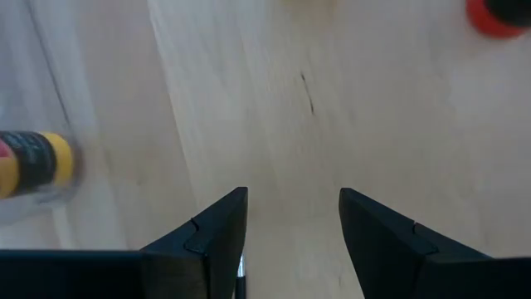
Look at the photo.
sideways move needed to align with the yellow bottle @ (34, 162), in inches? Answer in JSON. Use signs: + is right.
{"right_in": -5}

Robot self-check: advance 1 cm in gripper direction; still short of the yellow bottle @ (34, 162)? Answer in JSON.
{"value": true}

